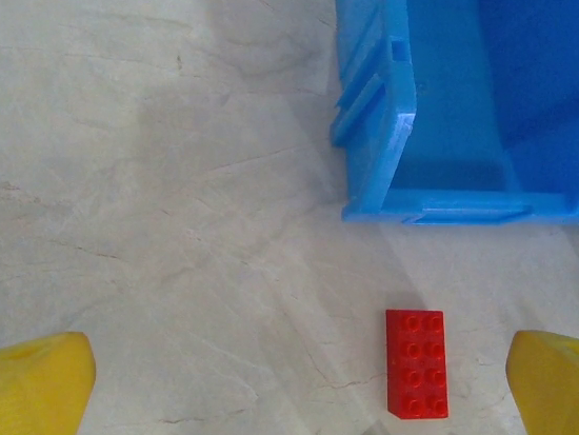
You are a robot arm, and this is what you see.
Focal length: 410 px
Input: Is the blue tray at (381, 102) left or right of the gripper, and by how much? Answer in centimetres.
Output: About 4.3 cm right, I think.
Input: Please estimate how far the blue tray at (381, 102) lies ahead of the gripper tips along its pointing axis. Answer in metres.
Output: About 0.140 m.
